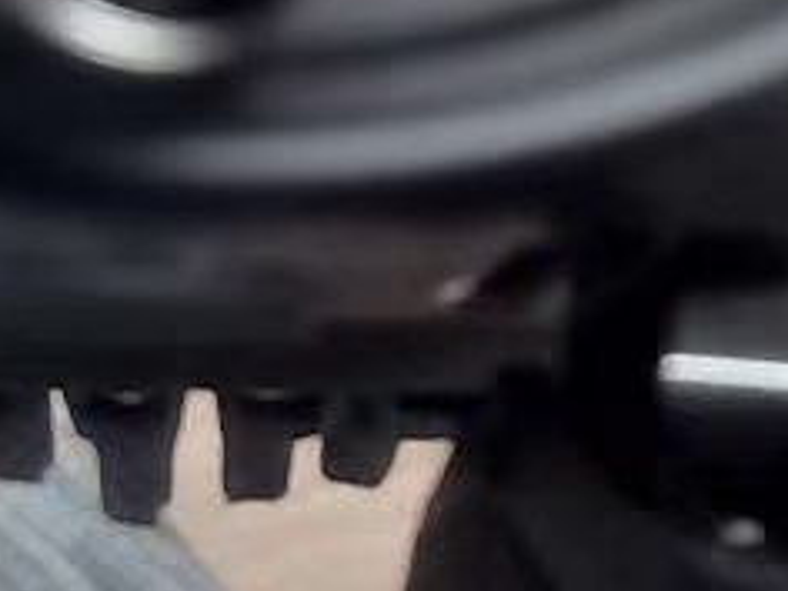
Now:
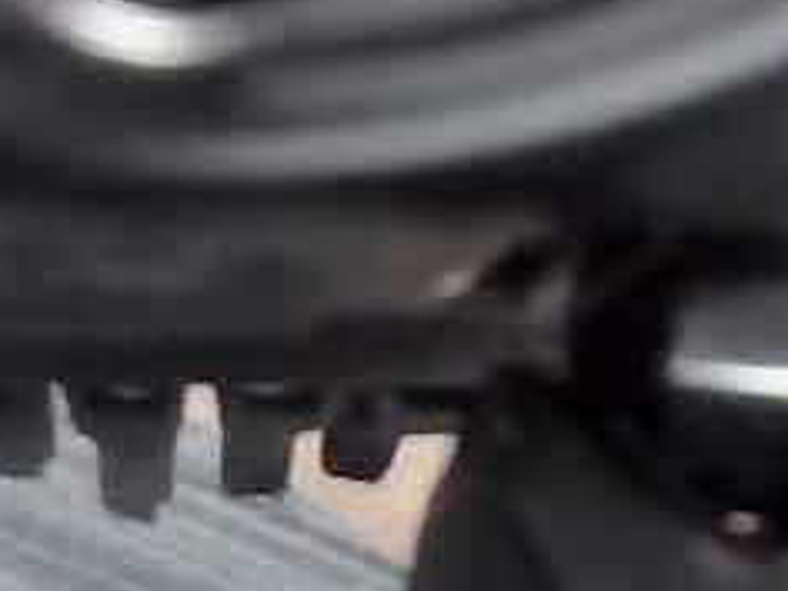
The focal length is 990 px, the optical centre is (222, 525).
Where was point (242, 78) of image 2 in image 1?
moved
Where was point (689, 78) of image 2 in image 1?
moved
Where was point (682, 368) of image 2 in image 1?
moved
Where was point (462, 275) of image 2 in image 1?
on the gripper
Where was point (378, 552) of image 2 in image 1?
out of view
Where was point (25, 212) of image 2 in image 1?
on the gripper
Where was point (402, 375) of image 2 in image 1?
on the gripper
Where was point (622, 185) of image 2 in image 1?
on the gripper
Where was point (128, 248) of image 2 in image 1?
on the gripper
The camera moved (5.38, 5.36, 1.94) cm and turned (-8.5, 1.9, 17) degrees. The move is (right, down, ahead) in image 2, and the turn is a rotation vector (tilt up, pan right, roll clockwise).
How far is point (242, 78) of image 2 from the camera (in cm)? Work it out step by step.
Same point in image 1: it moved, so can't triangulate
Depth by eye ≈ 4.6 cm
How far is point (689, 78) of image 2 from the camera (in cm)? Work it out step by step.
Same point in image 1: it moved, so can't triangulate
Depth by eye ≈ 4.6 cm
